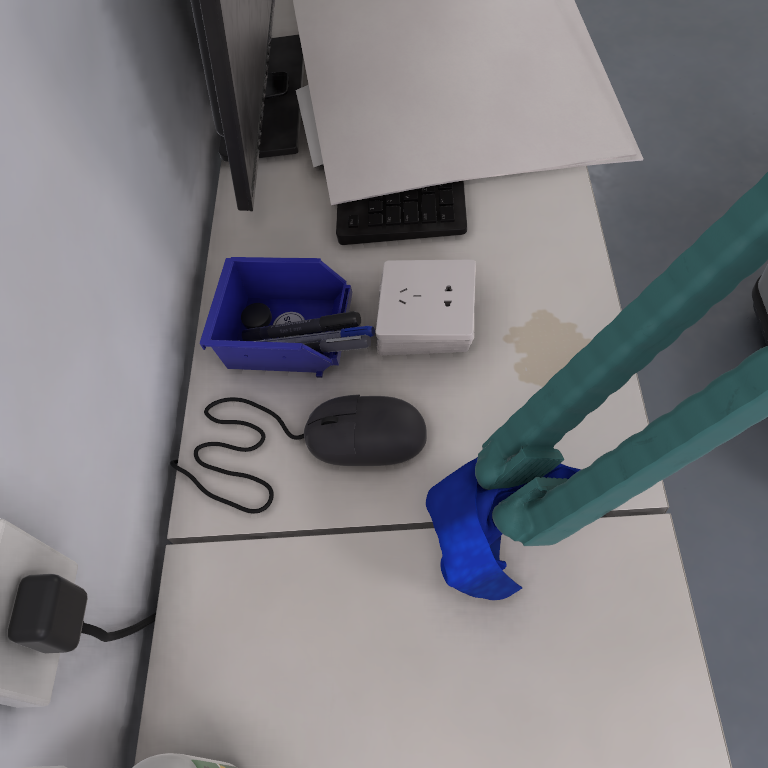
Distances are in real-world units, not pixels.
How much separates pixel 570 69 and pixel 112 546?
0.722 m

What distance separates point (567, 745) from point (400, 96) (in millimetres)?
684

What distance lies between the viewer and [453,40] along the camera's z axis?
2.875ft

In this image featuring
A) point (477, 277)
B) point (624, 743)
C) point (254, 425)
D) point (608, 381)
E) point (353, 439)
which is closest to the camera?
point (608, 381)

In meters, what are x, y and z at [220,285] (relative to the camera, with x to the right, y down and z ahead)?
(-0.154, -0.093, 0.669)

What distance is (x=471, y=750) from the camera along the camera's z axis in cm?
49.1

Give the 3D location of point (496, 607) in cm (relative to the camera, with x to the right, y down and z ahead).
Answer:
(8.5, 17.0, 53.8)

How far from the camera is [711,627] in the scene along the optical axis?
120.4 centimetres

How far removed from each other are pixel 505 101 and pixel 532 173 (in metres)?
0.111

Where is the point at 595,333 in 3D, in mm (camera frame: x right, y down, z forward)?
(195, -46, 652)

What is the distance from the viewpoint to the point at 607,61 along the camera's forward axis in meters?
1.989

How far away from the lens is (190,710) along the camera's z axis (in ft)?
1.733

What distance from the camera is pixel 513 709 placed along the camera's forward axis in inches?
19.72

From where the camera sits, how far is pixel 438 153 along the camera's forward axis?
773mm

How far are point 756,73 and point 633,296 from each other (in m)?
0.832

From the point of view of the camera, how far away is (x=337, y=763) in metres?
0.498

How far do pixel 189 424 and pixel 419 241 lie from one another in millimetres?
297

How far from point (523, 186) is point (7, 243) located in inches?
20.23

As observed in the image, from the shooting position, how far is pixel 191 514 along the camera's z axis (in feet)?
2.003

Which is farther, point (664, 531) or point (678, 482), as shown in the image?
point (678, 482)

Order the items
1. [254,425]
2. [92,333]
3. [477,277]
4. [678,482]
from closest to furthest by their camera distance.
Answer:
[92,333] < [254,425] < [477,277] < [678,482]

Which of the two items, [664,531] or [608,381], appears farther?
[664,531]
